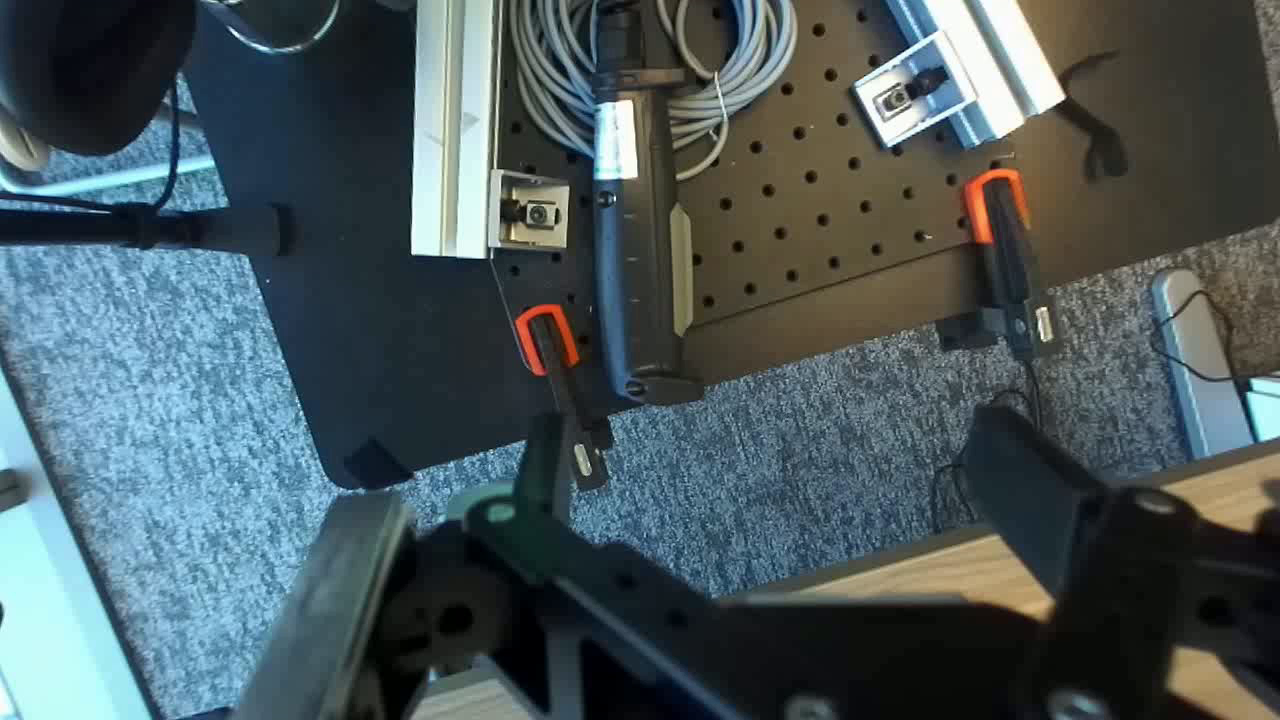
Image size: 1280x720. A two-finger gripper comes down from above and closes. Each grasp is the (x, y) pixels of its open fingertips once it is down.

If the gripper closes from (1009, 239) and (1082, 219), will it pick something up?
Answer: No

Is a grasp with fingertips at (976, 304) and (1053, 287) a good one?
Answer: Yes

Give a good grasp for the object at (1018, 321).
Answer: [[967, 271], [1040, 256]]

